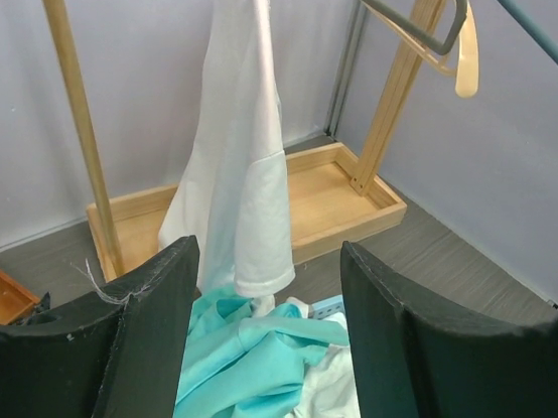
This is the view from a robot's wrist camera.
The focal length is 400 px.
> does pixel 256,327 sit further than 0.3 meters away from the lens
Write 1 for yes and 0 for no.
1
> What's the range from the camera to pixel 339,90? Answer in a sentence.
Pixel 339,90 lies at roughly 0.998 meters from the camera.
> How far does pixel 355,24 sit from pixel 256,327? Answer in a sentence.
In the real scene, pixel 256,327 and pixel 355,24 are separated by 0.738 meters, point to point.
